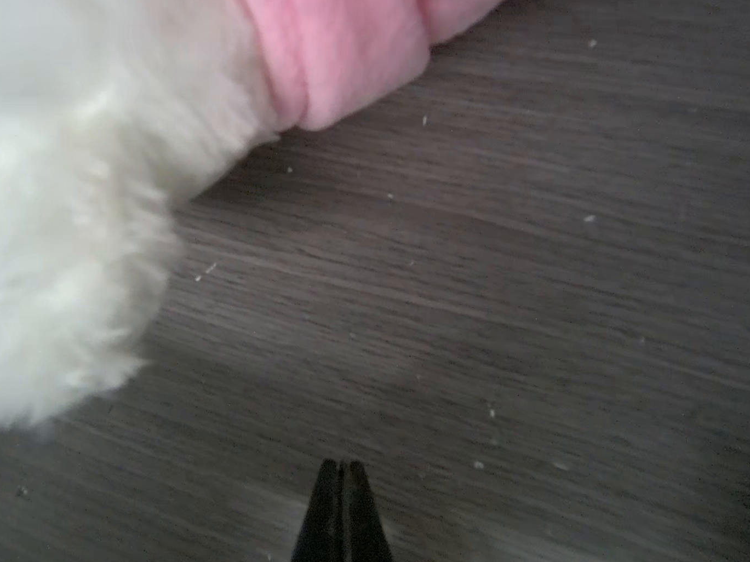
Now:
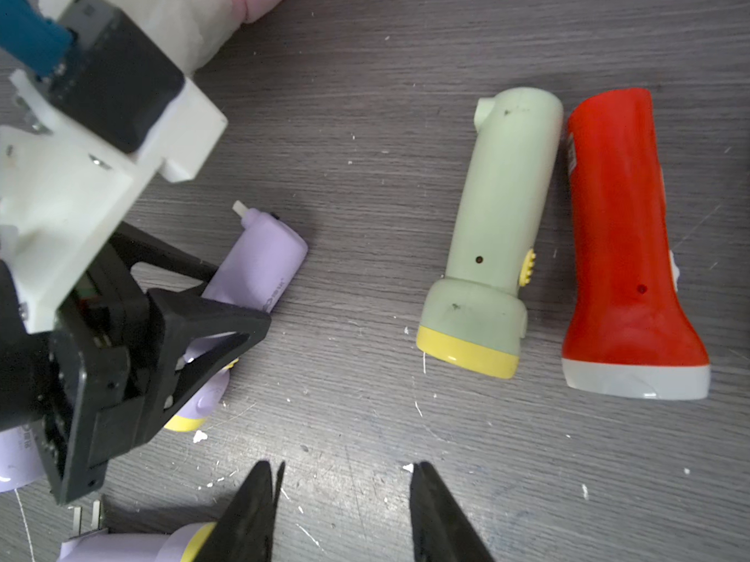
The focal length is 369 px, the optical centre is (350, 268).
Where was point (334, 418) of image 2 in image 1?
out of view
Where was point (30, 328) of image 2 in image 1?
out of view
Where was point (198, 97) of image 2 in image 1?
moved
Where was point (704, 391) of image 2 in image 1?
out of view
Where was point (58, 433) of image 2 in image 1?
moved
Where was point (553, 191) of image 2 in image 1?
out of view
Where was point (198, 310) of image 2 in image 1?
moved
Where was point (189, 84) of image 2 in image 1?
moved
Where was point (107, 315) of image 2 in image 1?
moved
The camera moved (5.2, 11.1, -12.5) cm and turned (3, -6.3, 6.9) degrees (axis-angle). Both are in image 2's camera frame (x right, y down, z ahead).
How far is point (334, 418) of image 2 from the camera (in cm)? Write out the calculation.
Match in image 1: out of view, so can't triangulate
Estimated depth ≈ 21.4 cm
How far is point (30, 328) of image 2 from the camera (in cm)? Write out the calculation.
Match in image 1: out of view, so can't triangulate
Estimated depth ≈ 12.0 cm
